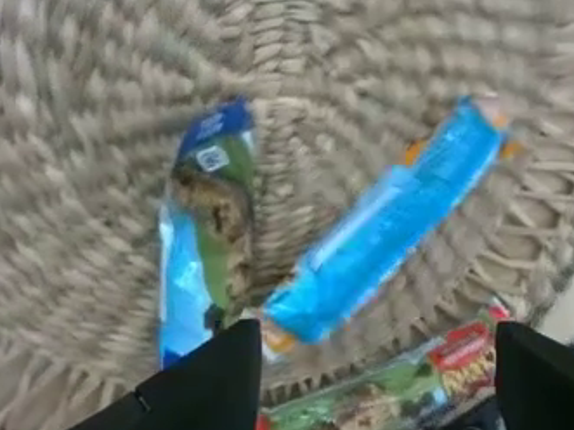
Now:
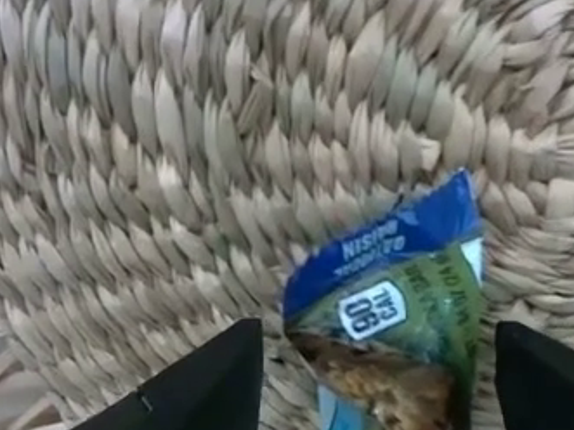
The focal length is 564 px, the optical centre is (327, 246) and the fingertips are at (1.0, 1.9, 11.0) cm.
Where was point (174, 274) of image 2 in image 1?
[31, 171]
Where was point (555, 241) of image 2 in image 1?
[260, 133]
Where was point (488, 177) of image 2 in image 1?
[220, 98]
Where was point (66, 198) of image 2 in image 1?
out of view
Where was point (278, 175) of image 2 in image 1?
[99, 102]
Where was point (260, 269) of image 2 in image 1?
[92, 164]
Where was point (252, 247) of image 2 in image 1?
[85, 149]
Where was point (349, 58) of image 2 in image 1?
[137, 32]
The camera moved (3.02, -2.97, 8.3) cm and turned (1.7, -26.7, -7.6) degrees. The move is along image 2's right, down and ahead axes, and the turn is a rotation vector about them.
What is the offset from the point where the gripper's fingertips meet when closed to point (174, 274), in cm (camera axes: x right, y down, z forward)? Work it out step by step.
In image 1: (31, 171)
Lens distortion: small
Without the rotation = (31, 171) rotated by (-1.7, 26.7, 7.6) degrees = (327, 178)
Parallax in x = 327 − 174 = 153 px
Pixels from centre = 327 − 327 = 0 px
Depth = (focal length × move right − pixels from centre × move ahead) / parallax = (564 × 3.02 − 0 × 8.3) / 153 = (1703.28 − 0) / 153 = 1703.28 / 153 = 11.1 cm
Right of the camera = (x − centre x) × depth / focal length = (174 − 327) × 11.1 / 564 = -3.0 cm
Down from the camera = (y − centre y) × depth / focal length = (274 − 246) × 11.1 / 564 = 0.6 cm
From the fingertips = (right, down, depth) − fingertips = (-3.0, 0.6, 11.1) − (1.0, 1.9, 11.0) = (-4.0, -1.3, 0.1) cm
Between the fingers? maybe
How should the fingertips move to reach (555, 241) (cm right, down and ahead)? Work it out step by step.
In image 1: (260, 133)
Lens distortion: small
Without the rotation = (260, 133) rotated by (-1.7, 26.7, 7.6) degrees = (546, 154)
Parallax in y = 154 − 241 = -87 px
Pixels from centre = 154 − 246 = -92 px
Depth = (focal length × move down − pixels from centre × move ahead) / parallax = (564 × (-2.97) − (-92) × 8.3) / (-87) = (-1675.08 − (-763.6)) / (-87) = -911.48 / (-87) = 10.5 cm
Right of the camera = (x − centre x) × depth / focal length = (555 − 327) × 10.5 / 564 = 4.2 cm
Down from the camera = (y − centre y) × depth / focal length = (241 − 246) × 10.5 / 564 = -0.1 cm
From the fingertips = (right, down, depth) − fingertips = (4.2, -0.1, 10.5) − (1.0, 1.9, 11.0) = (3.2, -2.0, -0.5) cm
Between the fingers? no
